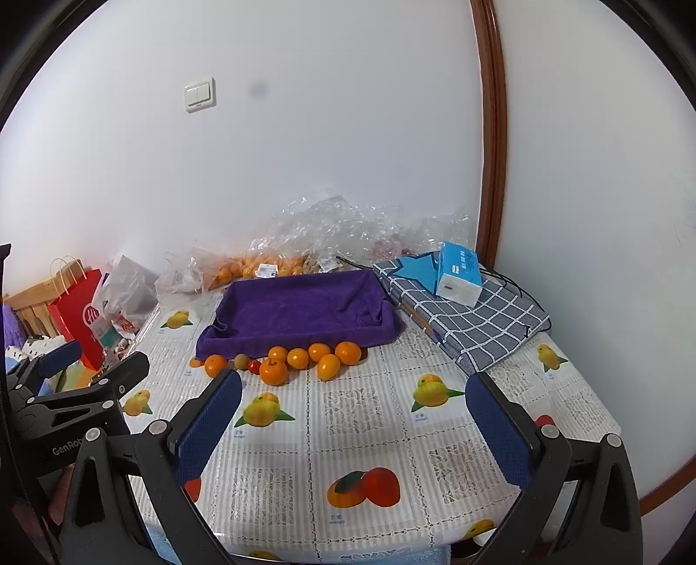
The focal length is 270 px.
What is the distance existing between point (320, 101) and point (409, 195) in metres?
0.359

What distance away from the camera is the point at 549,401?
309 mm

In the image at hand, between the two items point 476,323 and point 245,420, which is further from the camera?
point 476,323

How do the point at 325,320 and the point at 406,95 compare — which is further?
the point at 406,95

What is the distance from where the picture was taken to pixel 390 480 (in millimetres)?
254

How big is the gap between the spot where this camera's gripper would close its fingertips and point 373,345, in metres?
0.320

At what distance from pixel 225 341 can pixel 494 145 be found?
82.2 centimetres

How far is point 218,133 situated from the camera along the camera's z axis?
540mm

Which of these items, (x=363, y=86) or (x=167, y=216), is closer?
(x=363, y=86)

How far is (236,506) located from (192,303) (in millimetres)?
500

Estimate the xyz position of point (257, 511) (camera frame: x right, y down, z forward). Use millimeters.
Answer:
(-109, 246, 215)

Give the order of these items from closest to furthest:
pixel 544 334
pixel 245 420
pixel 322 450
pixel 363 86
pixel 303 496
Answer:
pixel 303 496 < pixel 322 450 < pixel 245 420 < pixel 544 334 < pixel 363 86

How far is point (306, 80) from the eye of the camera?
0.504 metres

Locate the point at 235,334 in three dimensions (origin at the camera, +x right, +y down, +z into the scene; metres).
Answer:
(-0.227, 0.076, 0.476)

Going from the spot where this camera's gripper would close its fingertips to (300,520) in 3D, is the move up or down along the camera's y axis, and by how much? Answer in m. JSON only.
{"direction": "down", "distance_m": 0.210}

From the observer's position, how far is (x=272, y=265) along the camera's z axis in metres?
0.650

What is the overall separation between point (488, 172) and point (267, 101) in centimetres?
63.9

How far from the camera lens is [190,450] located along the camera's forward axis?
6.3 centimetres

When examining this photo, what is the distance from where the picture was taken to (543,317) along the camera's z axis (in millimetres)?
427

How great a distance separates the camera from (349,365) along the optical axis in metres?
0.418

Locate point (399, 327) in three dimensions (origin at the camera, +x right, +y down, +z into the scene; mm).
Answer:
(83, 59, 477)

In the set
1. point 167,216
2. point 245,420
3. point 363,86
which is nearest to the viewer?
point 245,420

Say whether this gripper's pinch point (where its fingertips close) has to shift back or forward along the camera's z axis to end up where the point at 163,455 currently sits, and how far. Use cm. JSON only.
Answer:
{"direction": "back", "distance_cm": 7.7}

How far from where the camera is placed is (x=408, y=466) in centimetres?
26.8

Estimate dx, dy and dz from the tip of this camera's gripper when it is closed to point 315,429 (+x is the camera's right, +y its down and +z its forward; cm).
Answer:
(-5.1, 14.0, 18.9)

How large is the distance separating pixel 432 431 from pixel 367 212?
56.8 cm

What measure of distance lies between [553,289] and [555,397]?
1.091ft
